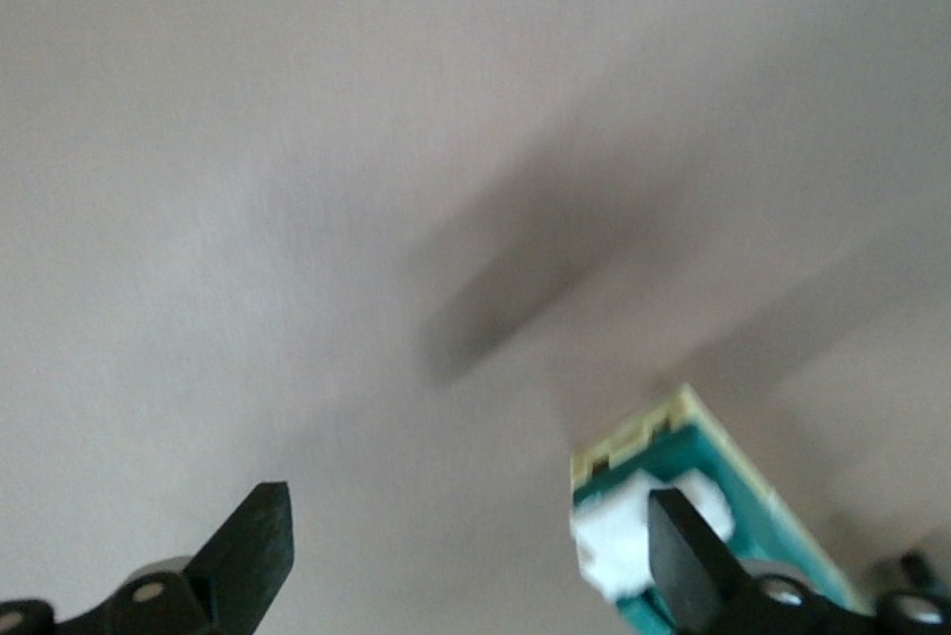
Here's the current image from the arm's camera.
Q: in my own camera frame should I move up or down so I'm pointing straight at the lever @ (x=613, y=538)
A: down
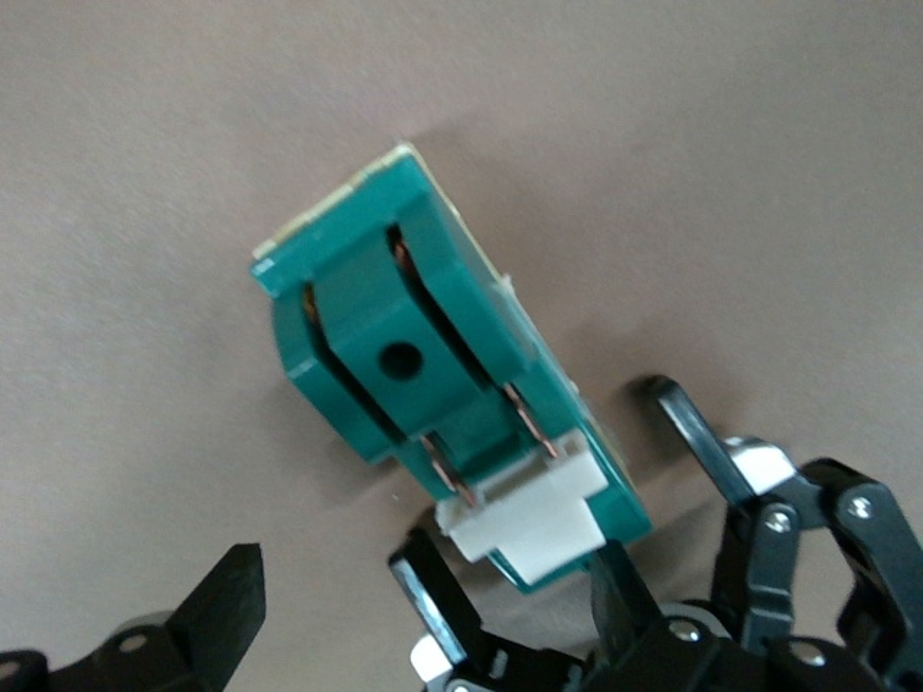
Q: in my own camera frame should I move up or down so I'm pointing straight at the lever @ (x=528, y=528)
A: up
